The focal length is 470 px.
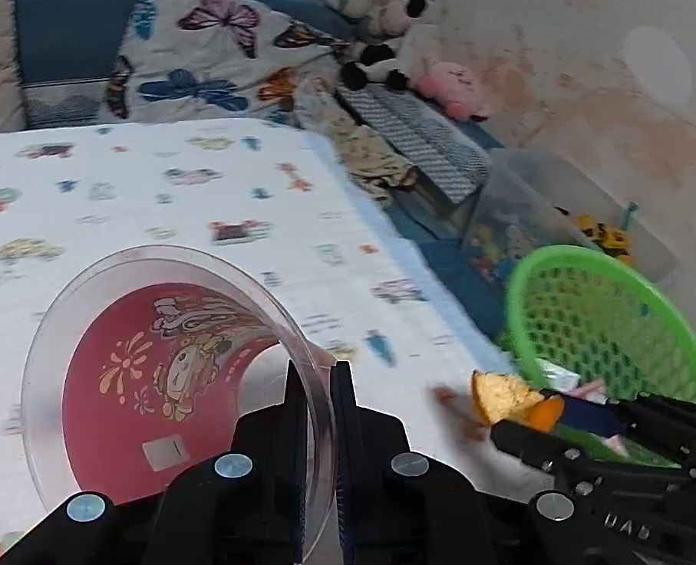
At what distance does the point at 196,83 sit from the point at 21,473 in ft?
3.310

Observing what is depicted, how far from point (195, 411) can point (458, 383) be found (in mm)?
224

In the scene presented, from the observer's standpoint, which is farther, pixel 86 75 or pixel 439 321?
pixel 86 75

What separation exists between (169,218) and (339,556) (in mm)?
287

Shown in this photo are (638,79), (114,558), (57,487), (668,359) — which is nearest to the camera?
(114,558)

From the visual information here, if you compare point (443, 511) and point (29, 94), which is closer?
point (443, 511)

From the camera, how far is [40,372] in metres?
0.117

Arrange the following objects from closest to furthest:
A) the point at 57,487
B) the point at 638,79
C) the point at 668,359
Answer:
the point at 57,487, the point at 668,359, the point at 638,79

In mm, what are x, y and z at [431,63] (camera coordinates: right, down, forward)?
(241, -604, 1201)

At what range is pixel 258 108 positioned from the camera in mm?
1066

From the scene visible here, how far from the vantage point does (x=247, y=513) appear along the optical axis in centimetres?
6.9

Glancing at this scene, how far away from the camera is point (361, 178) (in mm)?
1118

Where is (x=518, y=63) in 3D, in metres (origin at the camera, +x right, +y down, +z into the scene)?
(0.469, -0.580, 1.116)

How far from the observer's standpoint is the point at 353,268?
0.400 m

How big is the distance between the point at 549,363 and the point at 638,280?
0.147 m

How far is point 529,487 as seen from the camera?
11.26 inches

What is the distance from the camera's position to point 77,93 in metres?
0.940

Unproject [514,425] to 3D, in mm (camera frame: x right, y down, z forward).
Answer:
(84, 72, 220)

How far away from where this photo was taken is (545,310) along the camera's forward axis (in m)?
0.522

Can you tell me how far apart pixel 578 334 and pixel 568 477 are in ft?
1.346

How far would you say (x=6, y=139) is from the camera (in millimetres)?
368

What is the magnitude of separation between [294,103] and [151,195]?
801 millimetres

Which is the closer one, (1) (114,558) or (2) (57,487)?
(1) (114,558)
